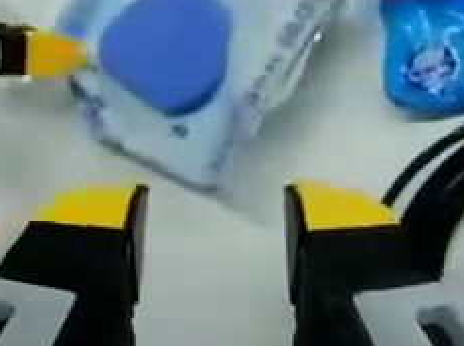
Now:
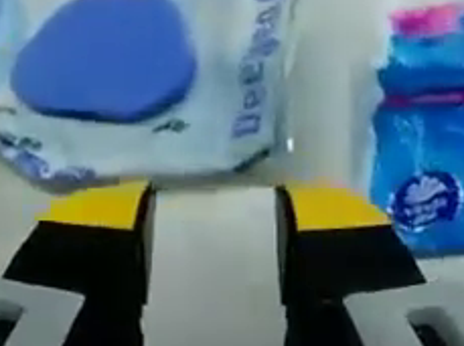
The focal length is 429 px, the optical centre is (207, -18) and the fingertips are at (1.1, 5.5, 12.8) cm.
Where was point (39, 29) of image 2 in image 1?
[122, 10]
